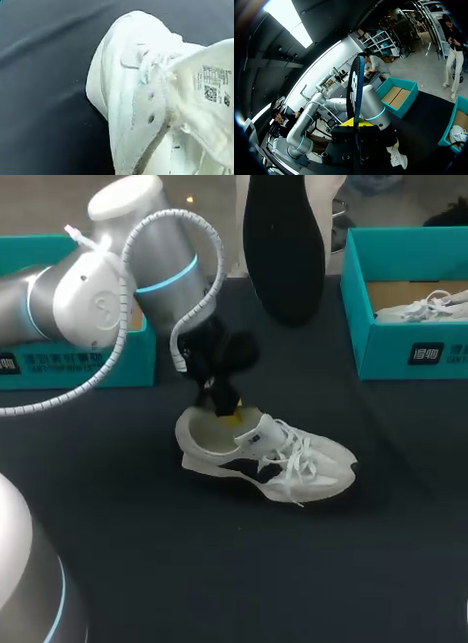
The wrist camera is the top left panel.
Question: the surface at <92, 44> or the surface at <39, 146> nearer to camera
Answer: surface at <39, 146>

Question: the surface at <94, 2> or the surface at <49, 135> nearer to camera
Answer: surface at <49, 135>

Question: the surface at <53, 16> or the surface at <57, 90> nearer to camera
Answer: surface at <57, 90>

Question: Can you tell how far the surface at <112, 173> is from the camera, in mm? Leave out the unit.
Answer: 199

